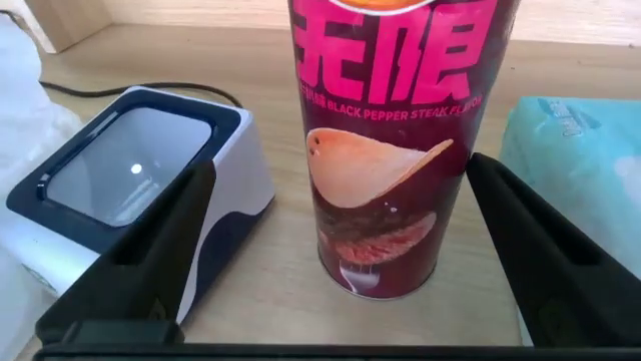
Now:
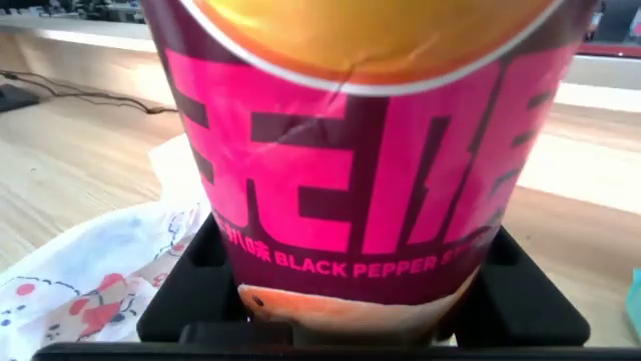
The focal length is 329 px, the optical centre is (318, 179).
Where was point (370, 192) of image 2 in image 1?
moved
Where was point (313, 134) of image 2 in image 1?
moved
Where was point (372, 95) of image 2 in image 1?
moved
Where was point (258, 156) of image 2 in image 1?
moved
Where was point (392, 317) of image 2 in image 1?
moved
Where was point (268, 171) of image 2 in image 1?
moved
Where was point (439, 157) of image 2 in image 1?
moved
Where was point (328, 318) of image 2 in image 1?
moved
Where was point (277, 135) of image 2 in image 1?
moved
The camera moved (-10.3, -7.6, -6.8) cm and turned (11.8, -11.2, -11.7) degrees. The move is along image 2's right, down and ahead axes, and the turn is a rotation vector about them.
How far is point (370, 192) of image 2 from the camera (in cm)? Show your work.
Same point in image 1: it moved, so can't triangulate
Estimated depth ~ 5.2 cm
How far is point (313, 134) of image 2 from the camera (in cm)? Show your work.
Same point in image 1: it moved, so can't triangulate
Estimated depth ~ 4.9 cm
